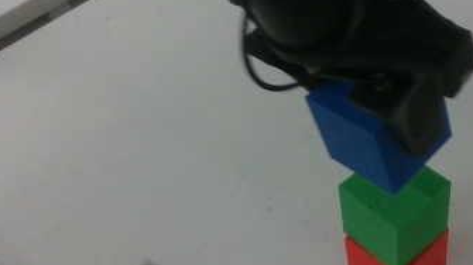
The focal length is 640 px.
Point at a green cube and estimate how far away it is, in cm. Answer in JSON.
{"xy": [396, 223], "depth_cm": 37.4}
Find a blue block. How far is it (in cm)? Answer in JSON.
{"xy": [364, 147], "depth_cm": 32.1}
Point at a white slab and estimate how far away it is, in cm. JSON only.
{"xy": [100, 158], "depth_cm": 57.5}
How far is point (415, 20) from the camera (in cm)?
25.2
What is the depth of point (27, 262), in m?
0.507
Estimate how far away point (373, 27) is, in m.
0.256
